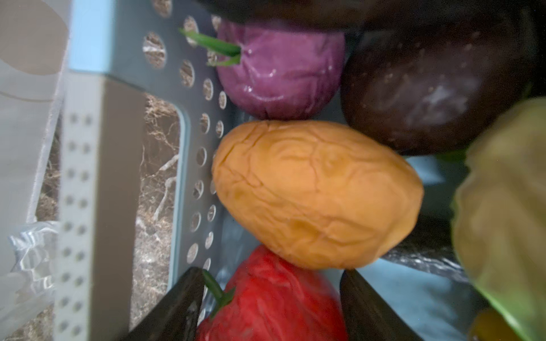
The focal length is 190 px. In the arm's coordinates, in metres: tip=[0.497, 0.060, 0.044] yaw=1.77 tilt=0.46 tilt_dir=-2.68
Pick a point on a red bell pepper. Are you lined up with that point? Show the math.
Red bell pepper: at (283, 304)
Where the gripper would land: (269, 281)
Error right in the image: about 0.007 m
Error up in the image: about 0.002 m
Image right, in the arm's axes = (cos(yaw), sin(yaw)) = (cos(1.77), sin(1.77)) = (-0.198, 0.980)
Image up, in the arm's axes = (-sin(yaw), cos(yaw)) = (-0.980, -0.198)
Move = error right * image right + error up * image up = 0.007 * (-0.198, 0.980) + 0.002 * (-0.980, -0.198) = (-0.003, 0.006) m
Goal = tip + move = (0.497, 0.060) + (-0.003, 0.006) = (0.494, 0.066) m
Length of the move = sqrt((-0.003)^2 + 0.006^2) = 0.007 m
Lined up (within 0.02 m)? 0.007 < 0.02, so yes
